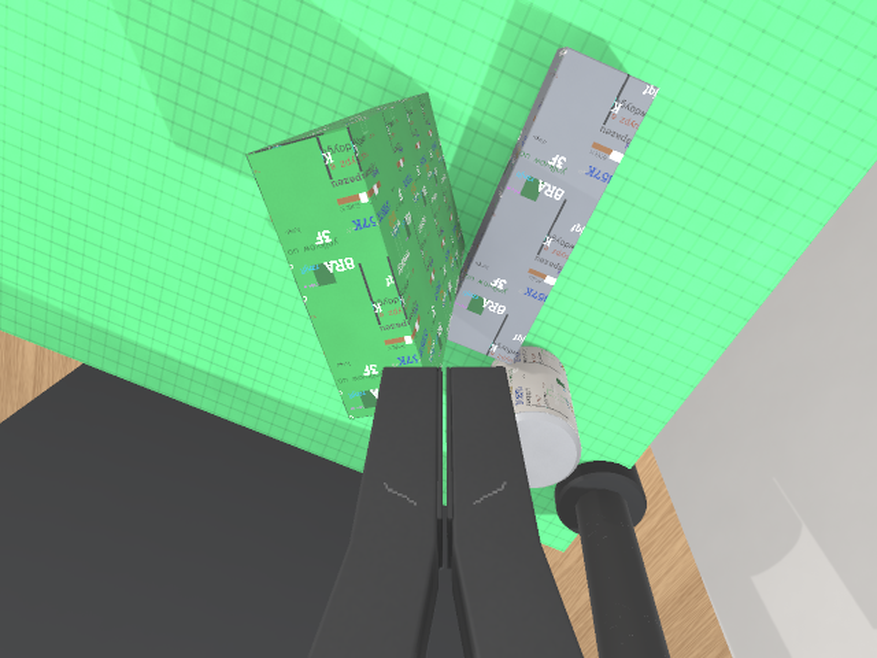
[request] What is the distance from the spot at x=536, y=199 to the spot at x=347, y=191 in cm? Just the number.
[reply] 19.8
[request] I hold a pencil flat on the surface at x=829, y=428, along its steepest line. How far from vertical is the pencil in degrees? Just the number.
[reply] 0
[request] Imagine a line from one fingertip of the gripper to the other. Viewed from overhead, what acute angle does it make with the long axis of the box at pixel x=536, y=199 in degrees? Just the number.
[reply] 68
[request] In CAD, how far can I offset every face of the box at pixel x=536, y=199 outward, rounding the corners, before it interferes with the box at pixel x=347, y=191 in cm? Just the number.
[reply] 0.5
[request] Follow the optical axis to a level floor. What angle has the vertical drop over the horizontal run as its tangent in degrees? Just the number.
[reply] 63
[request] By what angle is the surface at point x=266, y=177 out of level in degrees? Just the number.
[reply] 0
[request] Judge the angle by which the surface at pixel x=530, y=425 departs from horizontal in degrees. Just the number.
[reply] 2
